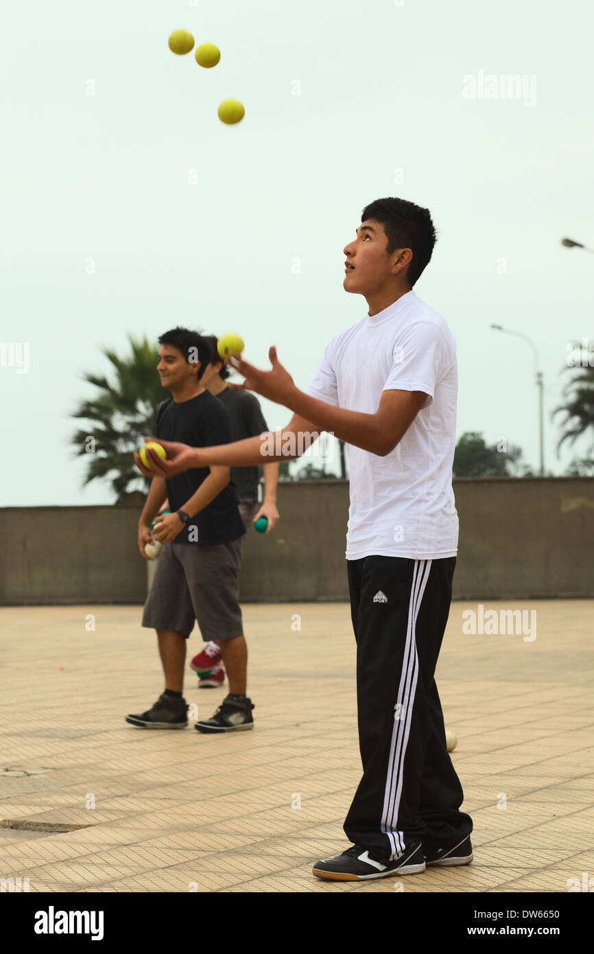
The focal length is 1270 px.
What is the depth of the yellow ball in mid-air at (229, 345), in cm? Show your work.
Edge pixels: (226, 333), (226, 361)
True size ≈ 11.3 cm
Size in the image = 361 − 333 = 28 px
Distance = focal length × true size / size in the image = 1270 × 11.3 / 28 = 512.5 cm
